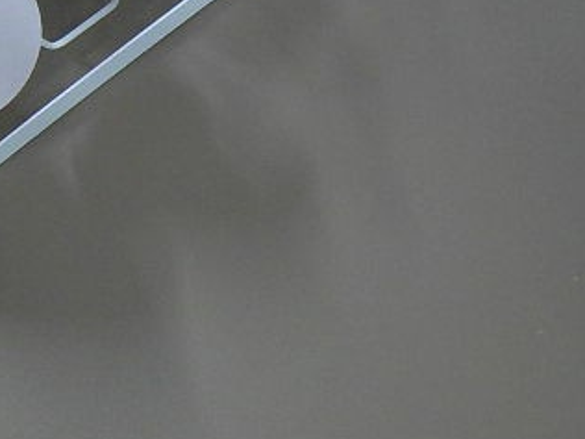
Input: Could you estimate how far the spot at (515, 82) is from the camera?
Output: 16.1 inches
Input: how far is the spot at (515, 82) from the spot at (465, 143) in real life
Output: 1.5 inches
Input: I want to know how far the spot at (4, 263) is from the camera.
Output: 17.5 inches
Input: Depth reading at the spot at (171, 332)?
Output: 16.6 inches
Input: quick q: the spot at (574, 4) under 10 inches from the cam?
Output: no
